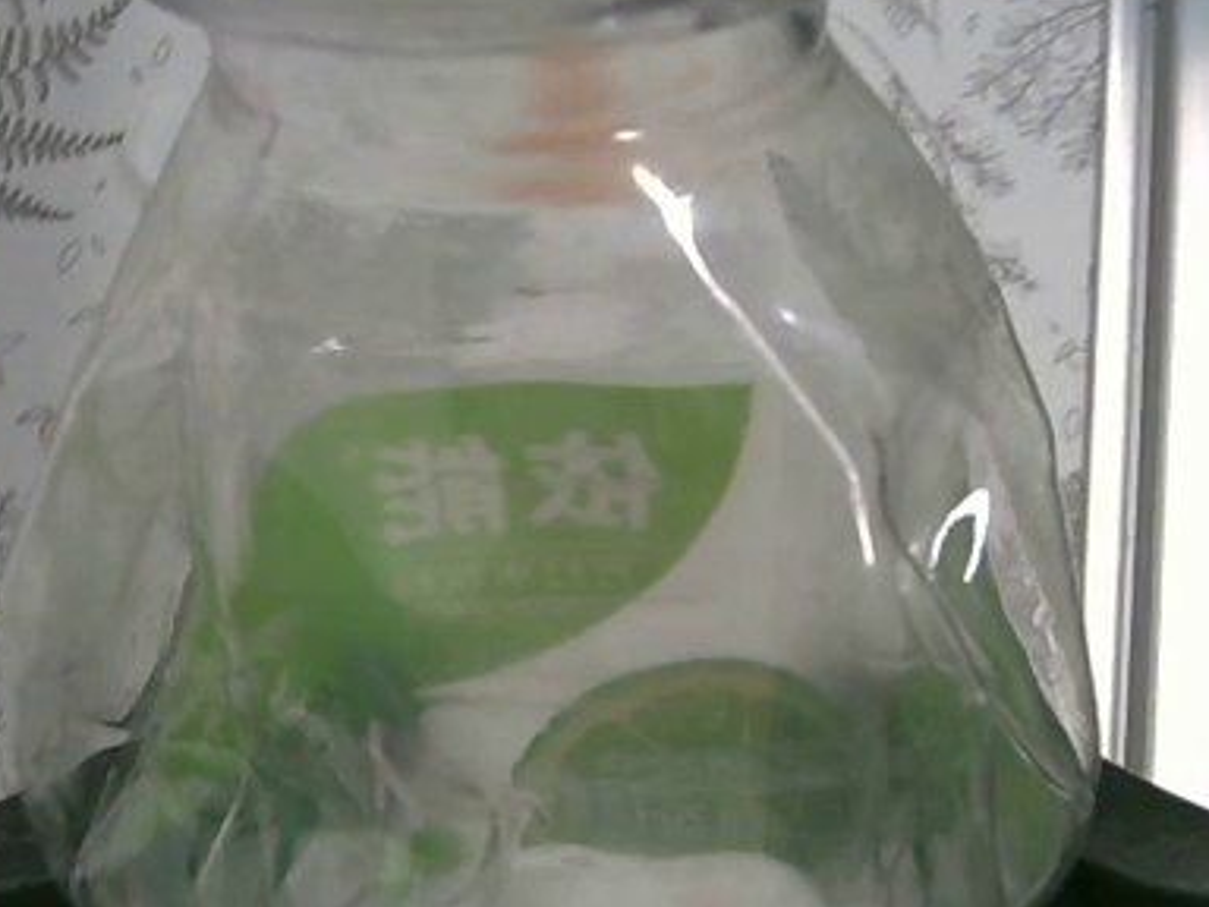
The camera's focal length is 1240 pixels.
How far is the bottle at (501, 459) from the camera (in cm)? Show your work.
Physical span ≈ 25.5 cm
Opposite edges: (51, 459), (1053, 459)
Span in pixels = 1053 − 51 = 1002 px
Distance from the camera = focal length × physical span ÷ span in pixels = 1240 × 25.5 ÷ 1002 = 31.6 cm
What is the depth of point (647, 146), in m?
0.325
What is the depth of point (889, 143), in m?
0.317
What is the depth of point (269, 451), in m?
0.320
